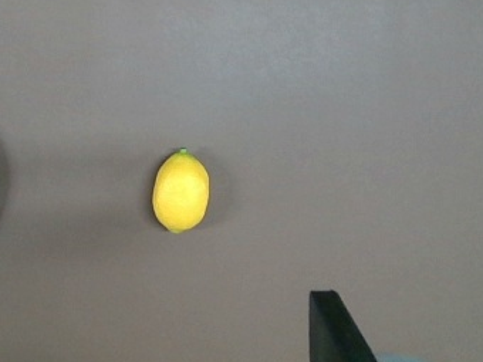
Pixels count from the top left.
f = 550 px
Q: For the lemon at (183,182), is its width over 90 millimeters? (Y/N)
A: N
Q: The lemon at (183,182): how long, in mm?
A: 86 millimeters
Q: What's the range from the camera to the lemon at (183,182), in mm?
A: 579 millimeters
